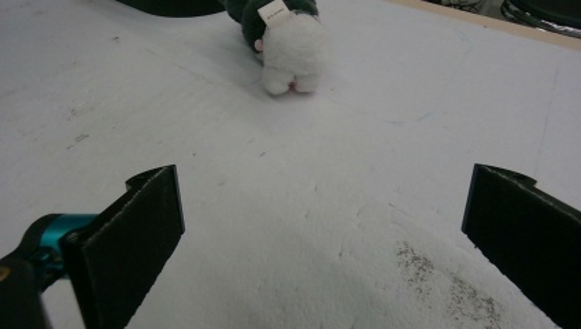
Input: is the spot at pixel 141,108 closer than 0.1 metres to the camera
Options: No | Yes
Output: No
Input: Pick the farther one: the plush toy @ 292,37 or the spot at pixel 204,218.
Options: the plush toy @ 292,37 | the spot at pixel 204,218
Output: the plush toy @ 292,37
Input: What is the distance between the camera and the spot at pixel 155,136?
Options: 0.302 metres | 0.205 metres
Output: 0.205 metres
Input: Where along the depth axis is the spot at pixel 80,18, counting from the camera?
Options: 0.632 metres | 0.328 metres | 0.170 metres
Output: 0.328 metres
